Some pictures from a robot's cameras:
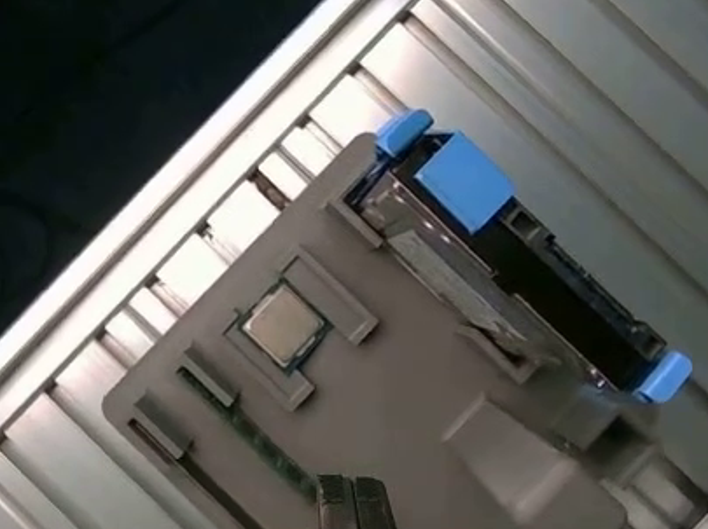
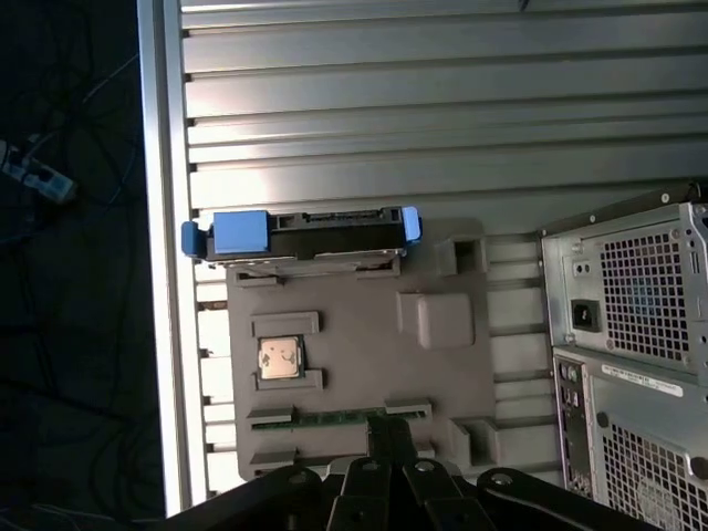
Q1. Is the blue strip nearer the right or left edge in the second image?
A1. Left.

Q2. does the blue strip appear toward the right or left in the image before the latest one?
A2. Right.

